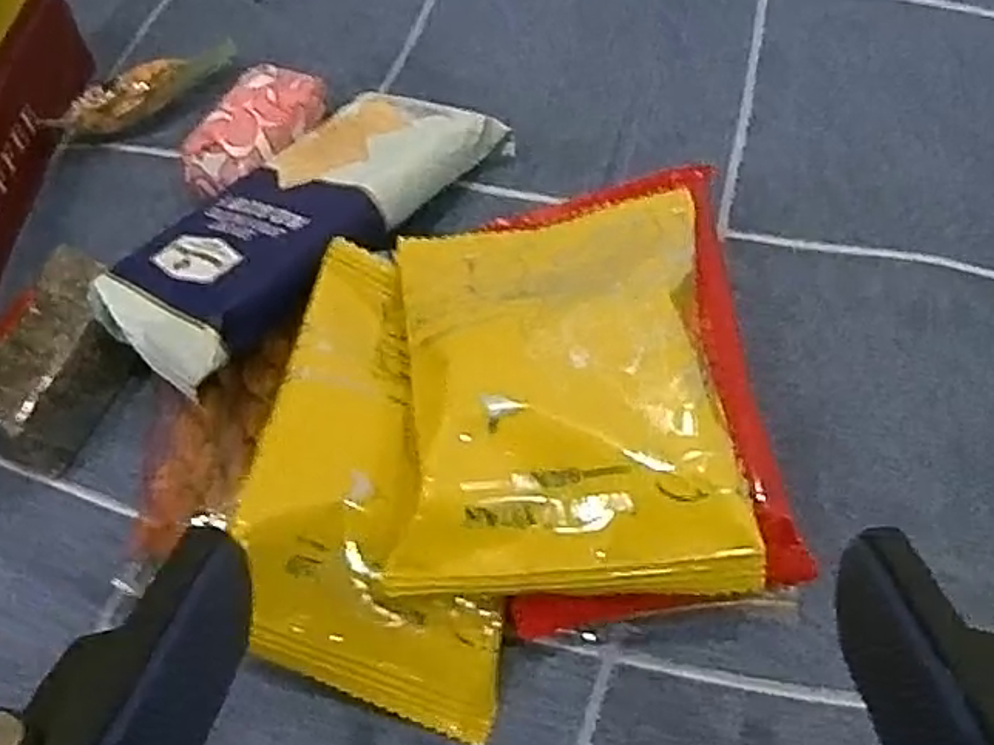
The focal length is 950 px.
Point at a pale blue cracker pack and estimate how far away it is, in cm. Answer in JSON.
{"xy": [300, 244], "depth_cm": 24.1}
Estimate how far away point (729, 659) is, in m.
0.20
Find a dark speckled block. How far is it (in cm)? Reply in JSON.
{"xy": [37, 375], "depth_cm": 23.6}
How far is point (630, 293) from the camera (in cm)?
20.4
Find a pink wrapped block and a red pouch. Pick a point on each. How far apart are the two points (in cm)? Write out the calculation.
Pink wrapped block: at (246, 124), depth ≈ 28.7 cm
Red pouch: at (753, 471), depth ≈ 19.3 cm
Gap in the image plane ≈ 16.4 cm
Depth gap = 28.7 - 19.3 = 9.4 cm
Straight-line distance = sqrt(gap in the image plane^2 + depth gap^2) = sqrt(16.4^2 + 9.4^2) = 18.9 cm
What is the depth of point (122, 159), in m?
0.32
